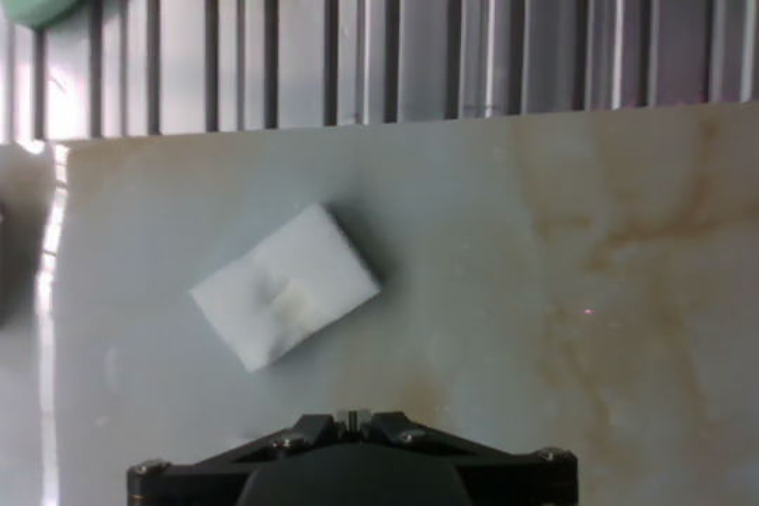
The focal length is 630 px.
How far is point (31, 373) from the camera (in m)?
0.439
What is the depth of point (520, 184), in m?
0.412
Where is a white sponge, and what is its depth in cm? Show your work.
Location: (298, 281)
Edge pixels: (219, 334), (348, 246)
Apparent size = √((348 - 219)² + (334 - 246)²) = 156 px
Physical size ≈ 10.0 cm
Depth = focal length · physical size / apparent size = 630 · 10.0 / 156 = 40.4 cm
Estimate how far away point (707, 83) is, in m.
0.402
